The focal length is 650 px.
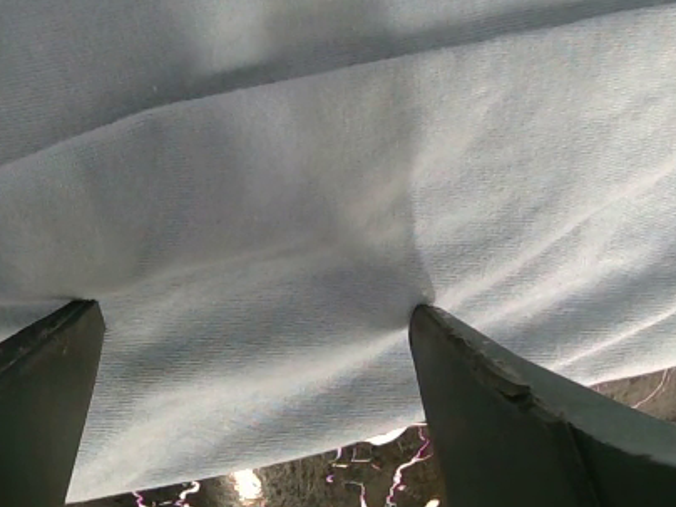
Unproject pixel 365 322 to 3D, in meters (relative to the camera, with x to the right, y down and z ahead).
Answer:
(0.006, 0.016, 0.157)

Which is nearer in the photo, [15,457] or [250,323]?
[15,457]

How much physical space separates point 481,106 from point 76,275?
9.0 cm

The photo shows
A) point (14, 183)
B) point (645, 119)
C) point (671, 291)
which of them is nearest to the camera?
point (14, 183)

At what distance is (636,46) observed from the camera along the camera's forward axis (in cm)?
13.3

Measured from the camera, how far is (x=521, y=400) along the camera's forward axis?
95 millimetres

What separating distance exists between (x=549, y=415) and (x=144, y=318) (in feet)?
0.301

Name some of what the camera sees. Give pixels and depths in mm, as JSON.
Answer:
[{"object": "cloth", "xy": [260, 77], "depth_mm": 121}]

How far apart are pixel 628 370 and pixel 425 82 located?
0.111 meters

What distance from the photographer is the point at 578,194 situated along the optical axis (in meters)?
0.149

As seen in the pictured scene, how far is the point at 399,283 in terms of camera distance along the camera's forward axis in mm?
153

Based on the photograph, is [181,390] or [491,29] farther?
[181,390]

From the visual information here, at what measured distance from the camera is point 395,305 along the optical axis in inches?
6.15

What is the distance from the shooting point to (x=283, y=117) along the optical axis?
123mm

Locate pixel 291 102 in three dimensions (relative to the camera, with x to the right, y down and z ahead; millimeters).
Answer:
(-9, -28, 122)

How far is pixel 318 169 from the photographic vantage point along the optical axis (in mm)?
131

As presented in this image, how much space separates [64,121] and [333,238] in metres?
0.060

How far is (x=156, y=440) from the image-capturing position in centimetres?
16.9
